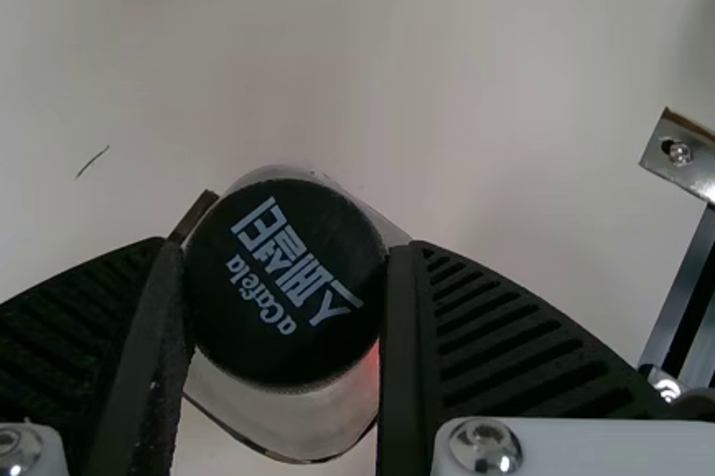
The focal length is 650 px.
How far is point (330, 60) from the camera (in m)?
0.344
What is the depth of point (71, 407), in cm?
8.2
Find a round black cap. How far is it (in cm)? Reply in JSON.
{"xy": [285, 261], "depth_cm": 12.1}
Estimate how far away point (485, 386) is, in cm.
8.7
